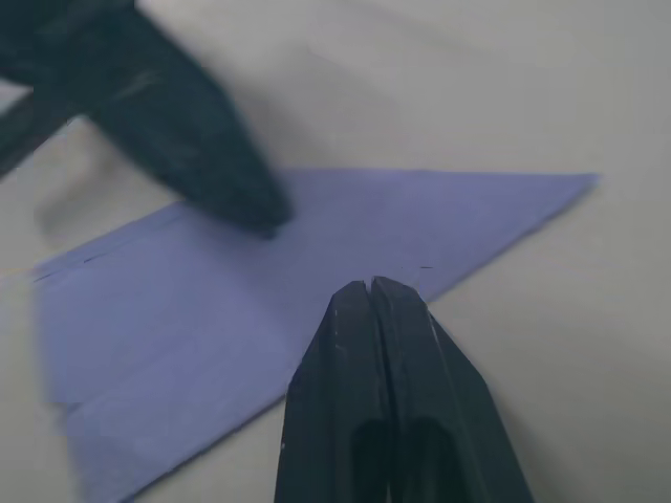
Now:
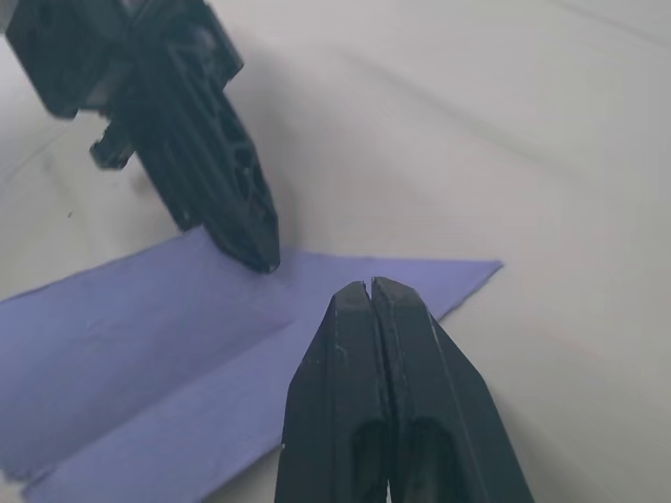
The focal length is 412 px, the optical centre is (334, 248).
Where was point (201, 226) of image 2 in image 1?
moved
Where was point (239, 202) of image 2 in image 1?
moved
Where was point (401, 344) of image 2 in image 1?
on the gripper
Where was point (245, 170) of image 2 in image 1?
moved
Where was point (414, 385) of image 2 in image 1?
on the gripper
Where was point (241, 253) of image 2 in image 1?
moved
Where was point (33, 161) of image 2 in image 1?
hidden
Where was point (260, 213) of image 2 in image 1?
moved
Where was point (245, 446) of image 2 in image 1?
hidden
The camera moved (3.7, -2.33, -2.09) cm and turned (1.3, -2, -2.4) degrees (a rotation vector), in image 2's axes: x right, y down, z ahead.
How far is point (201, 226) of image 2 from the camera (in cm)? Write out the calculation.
Same point in image 1: it moved, so can't triangulate
Depth by eye ≈ 14.1 cm
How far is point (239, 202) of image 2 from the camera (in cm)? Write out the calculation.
Same point in image 1: it moved, so can't triangulate
Depth by eye ≈ 12.8 cm
